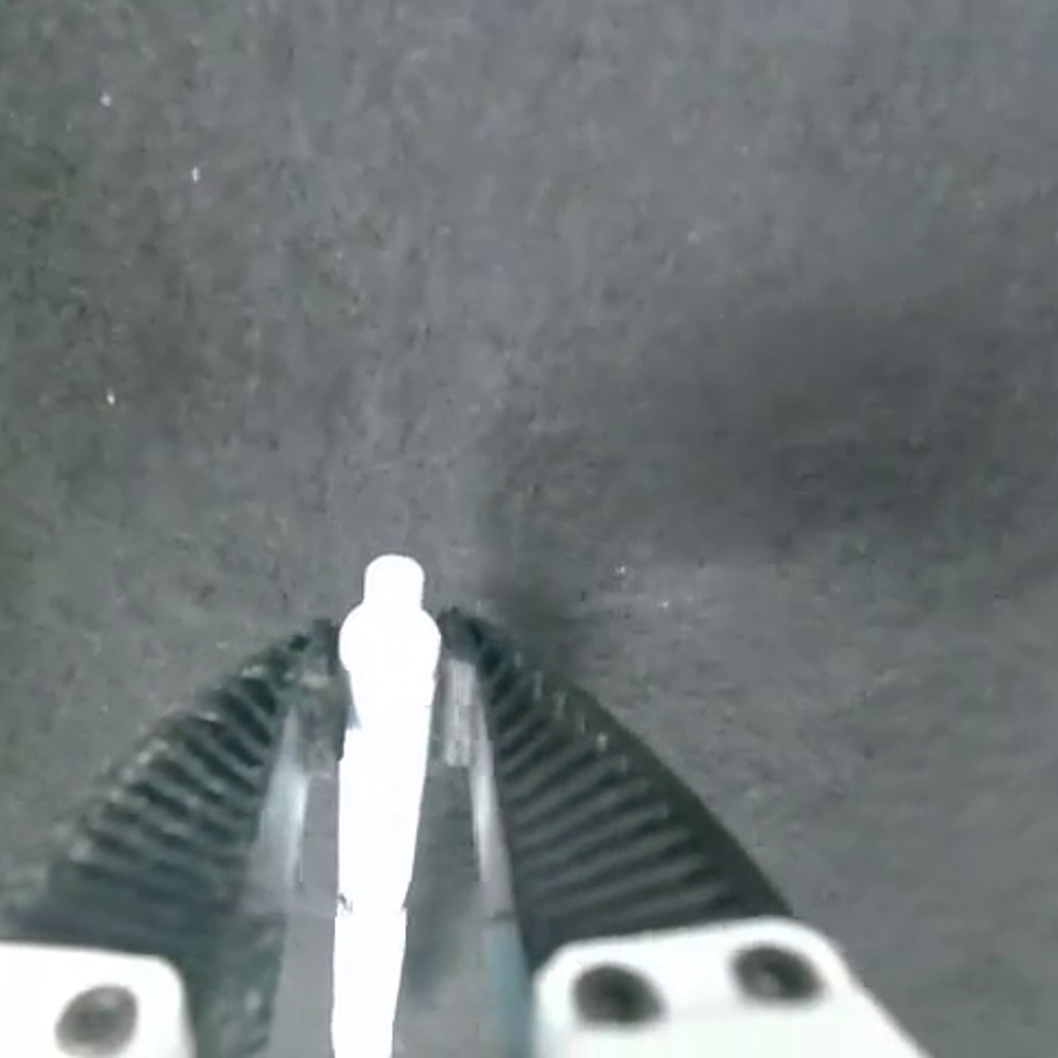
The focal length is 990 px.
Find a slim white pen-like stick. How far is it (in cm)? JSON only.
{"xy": [389, 640], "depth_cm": 12.5}
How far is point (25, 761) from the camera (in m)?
0.174
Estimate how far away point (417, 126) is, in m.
0.115
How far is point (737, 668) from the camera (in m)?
0.150
